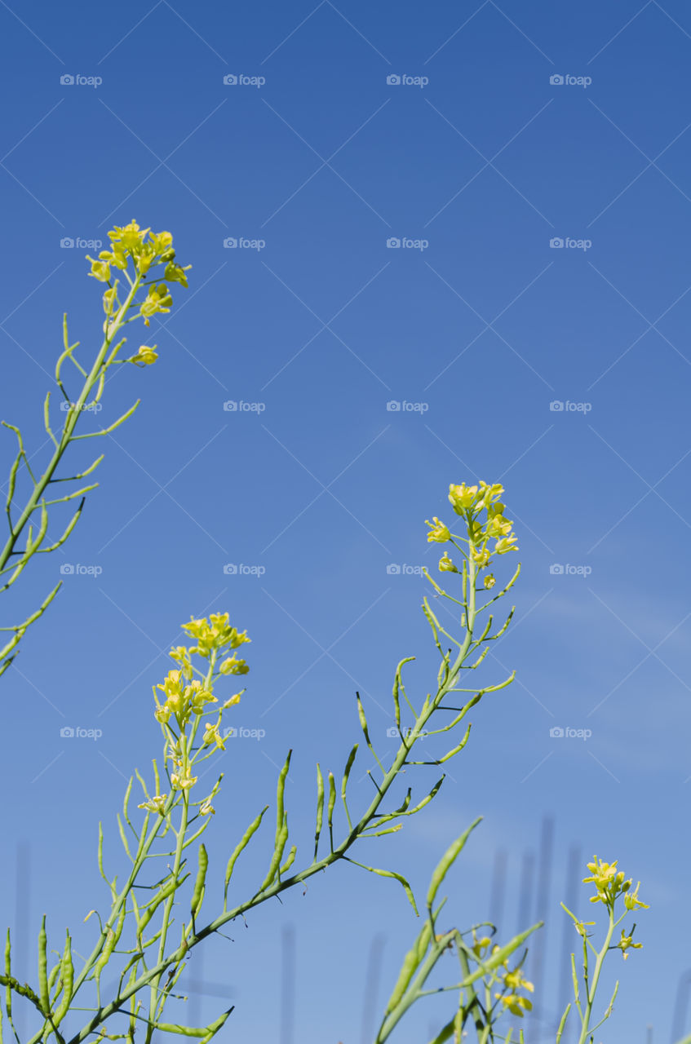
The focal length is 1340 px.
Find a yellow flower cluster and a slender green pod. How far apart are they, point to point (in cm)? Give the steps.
Yellow flower cluster: at (142, 263), depth ≈ 49.6 cm
Slender green pod: at (239, 850), depth ≈ 49.7 cm
Difference in the image plane ≈ 22.0 cm
Depth difference = 49.7 − 49.6 = 0.1 cm
Distance = √(difference in the image plane² + depth difference²) = √(22.0² + 0.1²) = 22.0 cm
